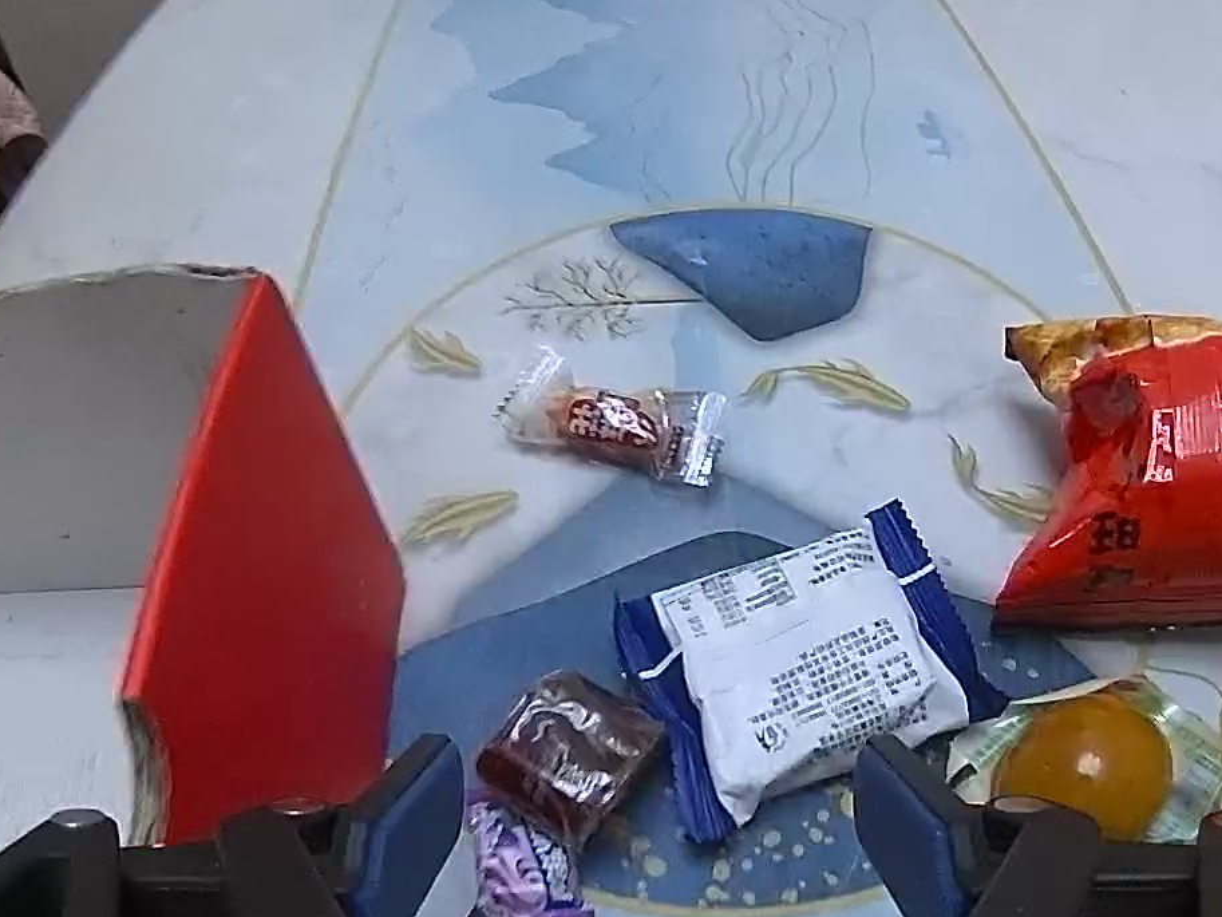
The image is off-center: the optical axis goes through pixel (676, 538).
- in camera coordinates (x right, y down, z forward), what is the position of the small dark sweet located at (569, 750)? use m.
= (-0.018, 0.048, 0.204)
